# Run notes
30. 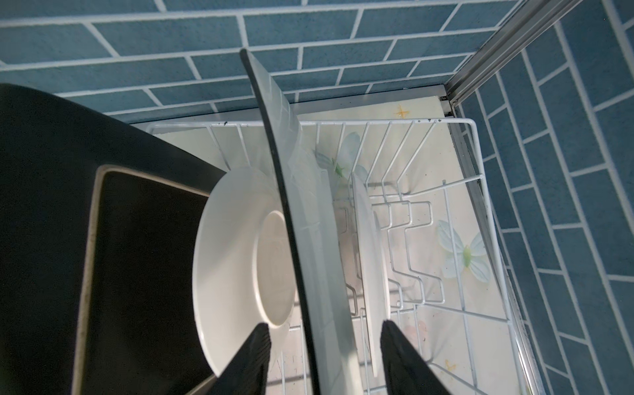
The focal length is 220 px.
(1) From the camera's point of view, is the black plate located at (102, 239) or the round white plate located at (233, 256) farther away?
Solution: the round white plate
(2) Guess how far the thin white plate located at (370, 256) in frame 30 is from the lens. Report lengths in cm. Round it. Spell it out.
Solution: sixteen centimetres
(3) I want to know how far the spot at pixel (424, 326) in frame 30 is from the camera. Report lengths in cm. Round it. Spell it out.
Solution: thirty-two centimetres
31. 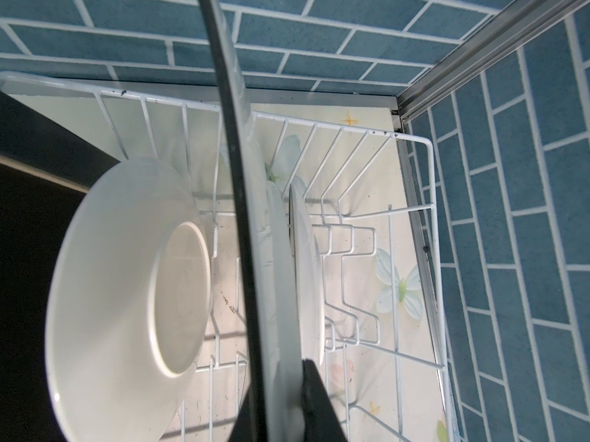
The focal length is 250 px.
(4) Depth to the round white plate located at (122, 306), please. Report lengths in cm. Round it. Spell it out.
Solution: eleven centimetres
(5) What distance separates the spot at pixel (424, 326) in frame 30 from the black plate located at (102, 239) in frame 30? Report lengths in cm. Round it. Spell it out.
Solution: thirty-six centimetres
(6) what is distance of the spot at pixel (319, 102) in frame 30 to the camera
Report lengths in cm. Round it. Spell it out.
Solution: thirty-seven centimetres
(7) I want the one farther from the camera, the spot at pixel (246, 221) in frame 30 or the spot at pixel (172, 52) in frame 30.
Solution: the spot at pixel (172, 52) in frame 30
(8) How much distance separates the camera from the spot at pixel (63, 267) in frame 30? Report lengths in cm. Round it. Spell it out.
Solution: ten centimetres
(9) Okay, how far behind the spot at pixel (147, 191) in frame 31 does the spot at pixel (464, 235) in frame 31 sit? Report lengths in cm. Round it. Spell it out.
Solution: twenty-five centimetres
